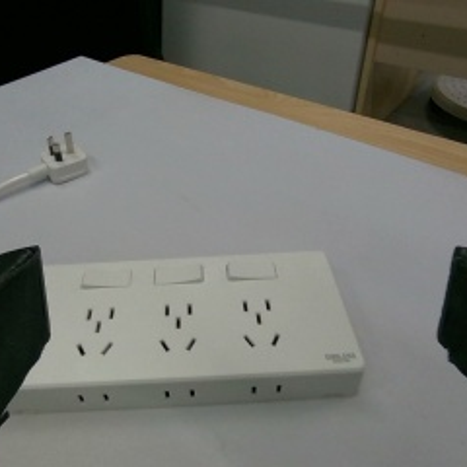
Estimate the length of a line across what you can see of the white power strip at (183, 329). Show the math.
True size ≈ 8.5 cm
Opposite edges: (180, 260), (187, 404)
Size in the image = sqrt((187 - 180)^2 + (404 - 260)^2) = 144 px
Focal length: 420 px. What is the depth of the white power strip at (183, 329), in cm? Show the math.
Depth = focal length * true size / size in the image = 420 * 8.5 / 144 = 24.8 cm
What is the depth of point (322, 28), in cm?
137.4
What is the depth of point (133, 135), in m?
0.446
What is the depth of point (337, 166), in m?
0.384
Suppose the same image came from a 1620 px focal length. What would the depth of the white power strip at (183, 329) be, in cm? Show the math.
Depth = focal length * true size / size in the image = 1620 * 8.5 / 144 = 95.6 cm
